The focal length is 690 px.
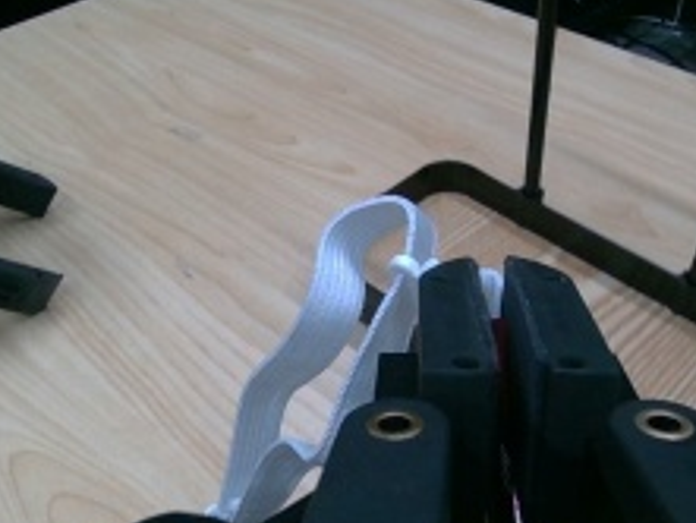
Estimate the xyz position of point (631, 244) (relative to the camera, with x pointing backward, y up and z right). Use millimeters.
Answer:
(-345, 9, 149)

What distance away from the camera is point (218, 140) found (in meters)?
0.443

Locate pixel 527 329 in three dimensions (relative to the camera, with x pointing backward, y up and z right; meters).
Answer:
(-0.084, -0.008, 0.023)

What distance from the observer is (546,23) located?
0.268 meters

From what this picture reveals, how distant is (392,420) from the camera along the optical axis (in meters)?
0.073

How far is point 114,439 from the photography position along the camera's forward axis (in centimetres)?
29.1

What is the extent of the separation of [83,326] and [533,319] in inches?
11.56

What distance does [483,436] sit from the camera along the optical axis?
77 millimetres

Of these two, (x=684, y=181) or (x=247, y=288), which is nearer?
(x=247, y=288)

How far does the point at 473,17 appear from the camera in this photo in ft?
1.784

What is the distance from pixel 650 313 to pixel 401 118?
0.214m

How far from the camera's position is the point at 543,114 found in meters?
0.299

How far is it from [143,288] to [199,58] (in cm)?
23.4

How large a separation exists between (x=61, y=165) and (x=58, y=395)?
0.178m

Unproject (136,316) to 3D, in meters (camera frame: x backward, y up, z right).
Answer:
(-0.340, -0.027, -0.099)

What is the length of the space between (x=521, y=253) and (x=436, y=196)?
60 millimetres

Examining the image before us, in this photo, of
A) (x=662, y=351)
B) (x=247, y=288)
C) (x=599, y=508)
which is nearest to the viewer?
(x=599, y=508)

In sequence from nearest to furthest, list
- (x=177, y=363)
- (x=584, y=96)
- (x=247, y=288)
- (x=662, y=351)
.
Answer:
(x=662, y=351)
(x=177, y=363)
(x=247, y=288)
(x=584, y=96)

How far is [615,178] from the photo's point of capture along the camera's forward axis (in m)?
0.384

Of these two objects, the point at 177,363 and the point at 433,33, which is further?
the point at 433,33

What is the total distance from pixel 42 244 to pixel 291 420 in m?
0.185

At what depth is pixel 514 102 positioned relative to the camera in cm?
45.0
